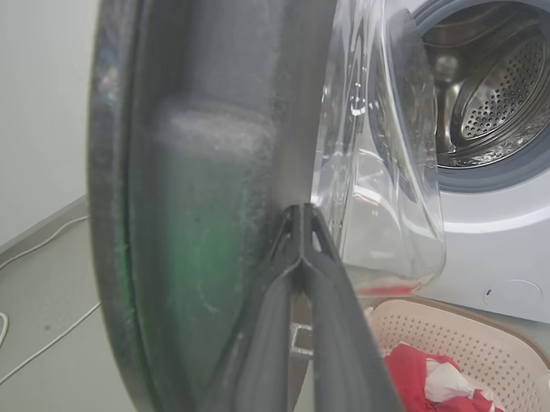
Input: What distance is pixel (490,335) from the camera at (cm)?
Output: 48.7 cm.
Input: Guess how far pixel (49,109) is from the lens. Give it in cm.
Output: 84.1 cm.
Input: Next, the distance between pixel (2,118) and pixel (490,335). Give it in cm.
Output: 115.1 cm.
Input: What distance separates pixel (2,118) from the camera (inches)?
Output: 29.4 in.
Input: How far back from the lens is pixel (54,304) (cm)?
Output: 76.6 cm.
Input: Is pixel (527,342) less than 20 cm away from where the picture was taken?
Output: No.
